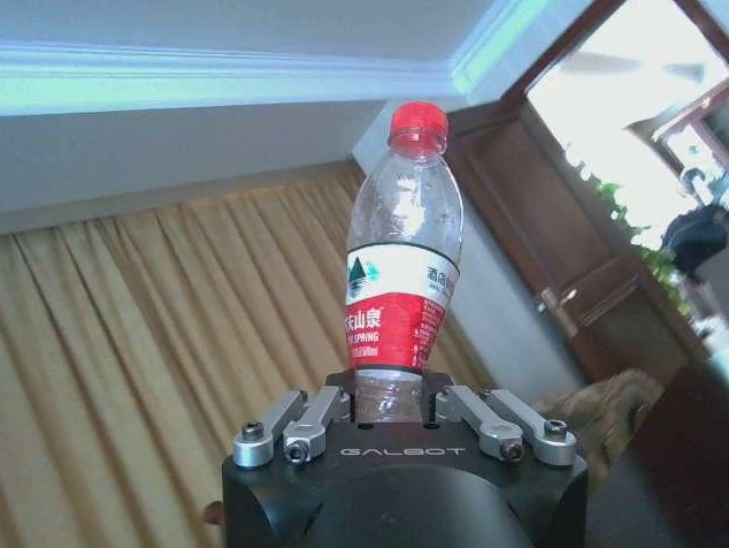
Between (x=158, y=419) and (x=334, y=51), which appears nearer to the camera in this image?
(x=158, y=419)

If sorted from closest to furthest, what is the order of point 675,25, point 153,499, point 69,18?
1. point 69,18
2. point 153,499
3. point 675,25

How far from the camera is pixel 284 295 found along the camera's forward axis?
8.178ft

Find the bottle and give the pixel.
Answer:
(400,260)

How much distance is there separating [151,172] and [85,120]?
1.467 feet

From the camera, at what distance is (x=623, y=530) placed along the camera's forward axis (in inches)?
18.32

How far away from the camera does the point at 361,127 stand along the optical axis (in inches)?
98.52

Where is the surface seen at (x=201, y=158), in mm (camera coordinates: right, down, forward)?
(-731, -519, 2034)

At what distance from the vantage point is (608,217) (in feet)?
7.926

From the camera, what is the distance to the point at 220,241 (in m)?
2.462

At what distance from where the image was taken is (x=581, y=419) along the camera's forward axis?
116.4cm

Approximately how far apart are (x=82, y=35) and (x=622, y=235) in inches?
99.68

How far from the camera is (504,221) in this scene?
214.9 cm

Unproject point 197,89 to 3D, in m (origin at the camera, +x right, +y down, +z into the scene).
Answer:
(-0.646, -0.713, 1.748)

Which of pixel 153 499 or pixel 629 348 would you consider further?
pixel 629 348

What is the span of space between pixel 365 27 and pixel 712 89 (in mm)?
1621

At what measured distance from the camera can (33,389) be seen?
1.715m

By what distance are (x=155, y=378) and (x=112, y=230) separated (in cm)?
77.5
